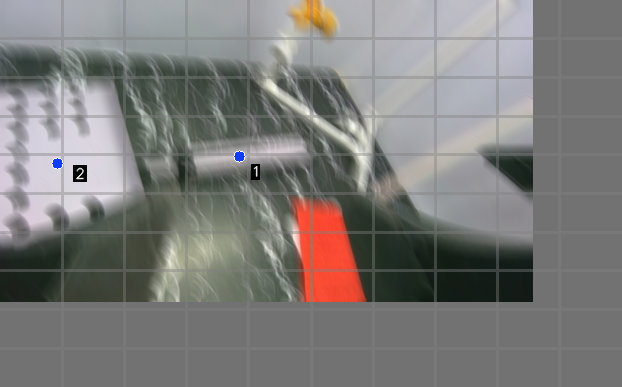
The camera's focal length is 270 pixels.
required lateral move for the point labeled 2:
left
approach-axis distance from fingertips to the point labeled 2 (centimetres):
17.0
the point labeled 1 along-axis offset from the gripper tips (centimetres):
28.2
